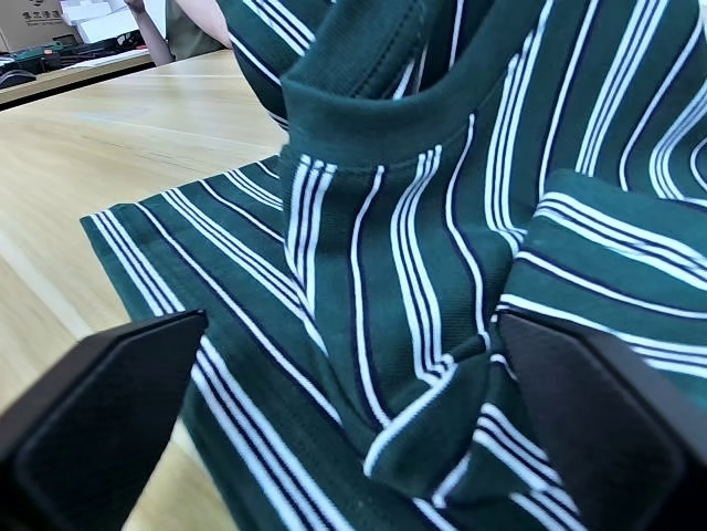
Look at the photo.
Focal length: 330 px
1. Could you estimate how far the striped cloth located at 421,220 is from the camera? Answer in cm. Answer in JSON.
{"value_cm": 13.3}
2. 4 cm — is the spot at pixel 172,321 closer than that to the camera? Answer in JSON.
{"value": false}
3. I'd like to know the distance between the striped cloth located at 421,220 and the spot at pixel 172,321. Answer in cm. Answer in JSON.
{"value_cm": 9.4}
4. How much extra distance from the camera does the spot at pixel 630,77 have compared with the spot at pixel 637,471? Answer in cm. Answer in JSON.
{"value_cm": 9.0}
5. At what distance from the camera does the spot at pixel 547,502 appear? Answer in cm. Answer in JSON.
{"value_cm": 6.8}
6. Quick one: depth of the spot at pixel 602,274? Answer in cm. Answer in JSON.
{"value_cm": 11.1}
